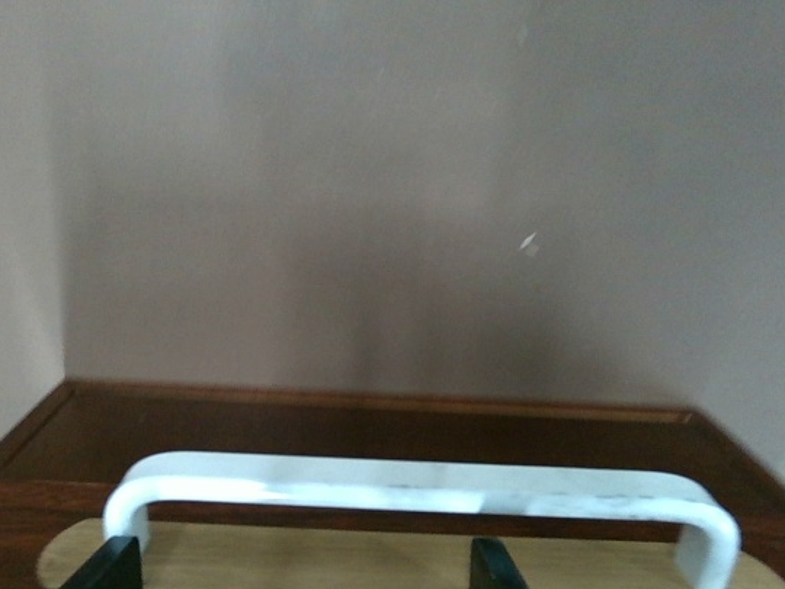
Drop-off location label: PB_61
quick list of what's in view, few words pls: White handle, light wood-look board, dark brown wooden surface, grey wall, dark gripper fingertips
How much should the hand move up or down, in its own frame, to line up with the white handle at [422, 487] in cm? 3.3 cm up
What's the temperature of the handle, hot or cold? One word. Unknown
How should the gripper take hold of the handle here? Close the fingers around the straight middle section of the bar, clear of the curved ends.
Is the white handle at [422, 487] positioned to the left or right of the gripper in this frame? right
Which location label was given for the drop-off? The drop-off location label is PB_61.
